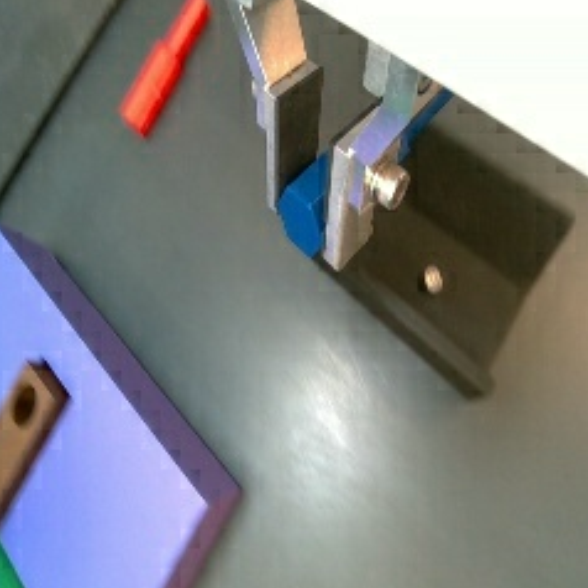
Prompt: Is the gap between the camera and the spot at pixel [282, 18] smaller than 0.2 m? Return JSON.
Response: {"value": true}

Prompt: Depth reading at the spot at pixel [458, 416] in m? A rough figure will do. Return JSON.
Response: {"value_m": 0.23}

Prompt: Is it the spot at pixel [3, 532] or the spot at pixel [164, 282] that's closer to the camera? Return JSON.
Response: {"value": "spot at pixel [3, 532]"}

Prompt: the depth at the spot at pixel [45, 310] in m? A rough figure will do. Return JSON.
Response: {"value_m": 0.25}

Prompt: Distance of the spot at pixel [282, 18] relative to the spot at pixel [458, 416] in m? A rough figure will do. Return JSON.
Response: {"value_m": 0.19}

